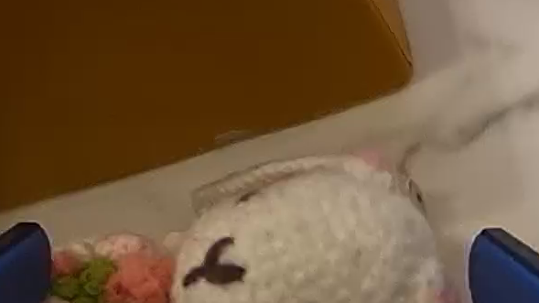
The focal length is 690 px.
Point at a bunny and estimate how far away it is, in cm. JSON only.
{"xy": [311, 297], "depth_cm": 14.2}
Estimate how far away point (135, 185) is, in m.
0.258
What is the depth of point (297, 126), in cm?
23.6
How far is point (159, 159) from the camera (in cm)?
24.8
